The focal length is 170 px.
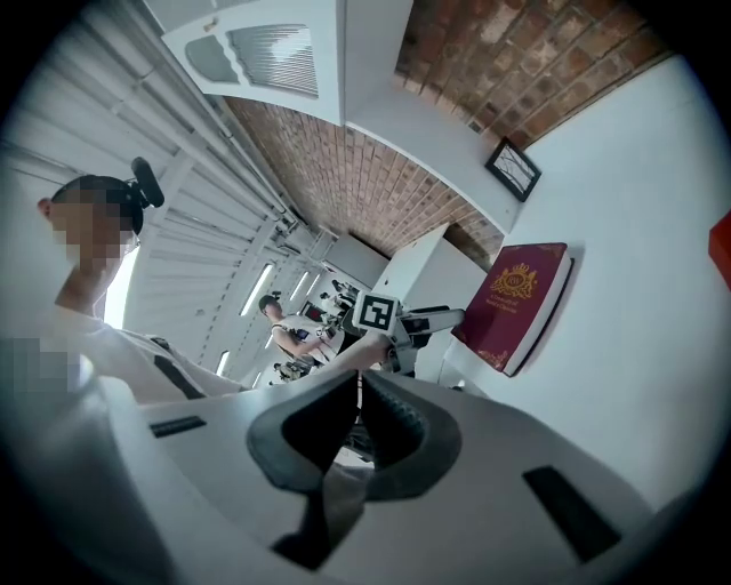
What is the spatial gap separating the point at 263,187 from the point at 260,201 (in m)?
0.207

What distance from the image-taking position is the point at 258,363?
3723 mm

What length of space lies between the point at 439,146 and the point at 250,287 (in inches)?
150.31

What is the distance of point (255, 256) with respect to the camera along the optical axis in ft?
9.195

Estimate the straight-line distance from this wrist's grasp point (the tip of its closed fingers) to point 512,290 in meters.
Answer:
0.299

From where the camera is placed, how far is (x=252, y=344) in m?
3.818

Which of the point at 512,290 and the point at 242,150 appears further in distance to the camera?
the point at 242,150

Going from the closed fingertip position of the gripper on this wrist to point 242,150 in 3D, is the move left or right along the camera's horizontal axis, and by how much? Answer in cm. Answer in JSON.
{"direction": "left", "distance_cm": 105.9}

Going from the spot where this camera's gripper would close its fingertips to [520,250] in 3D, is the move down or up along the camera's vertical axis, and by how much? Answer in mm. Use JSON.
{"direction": "up", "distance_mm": 124}

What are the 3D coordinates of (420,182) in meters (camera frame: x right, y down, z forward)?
(0.311, -0.549, 0.788)

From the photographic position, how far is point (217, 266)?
88.23 inches

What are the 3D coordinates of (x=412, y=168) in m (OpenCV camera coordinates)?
(0.254, -0.585, 0.729)

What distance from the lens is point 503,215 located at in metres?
0.357

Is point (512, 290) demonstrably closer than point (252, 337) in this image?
Yes

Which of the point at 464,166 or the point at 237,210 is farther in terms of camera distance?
the point at 237,210

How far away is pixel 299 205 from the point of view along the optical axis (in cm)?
259.5

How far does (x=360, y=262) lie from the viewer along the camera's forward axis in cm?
243.3

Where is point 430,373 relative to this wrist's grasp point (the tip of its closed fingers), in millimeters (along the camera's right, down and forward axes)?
(617, 696, 1271)

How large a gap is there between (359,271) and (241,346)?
370.2 centimetres

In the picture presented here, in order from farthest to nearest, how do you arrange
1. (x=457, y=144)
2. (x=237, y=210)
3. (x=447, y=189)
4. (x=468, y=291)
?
1. (x=237, y=210)
2. (x=468, y=291)
3. (x=447, y=189)
4. (x=457, y=144)

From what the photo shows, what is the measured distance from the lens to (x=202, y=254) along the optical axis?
1828mm

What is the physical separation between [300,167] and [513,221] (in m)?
1.625

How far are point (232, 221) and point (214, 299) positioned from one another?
4.826 feet

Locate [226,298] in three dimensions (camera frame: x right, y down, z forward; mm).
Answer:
(-2529, 200, 2791)

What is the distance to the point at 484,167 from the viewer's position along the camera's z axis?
0.347 meters

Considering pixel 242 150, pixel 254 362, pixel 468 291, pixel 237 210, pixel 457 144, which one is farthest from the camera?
pixel 254 362

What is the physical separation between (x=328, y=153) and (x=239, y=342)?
4.469 m
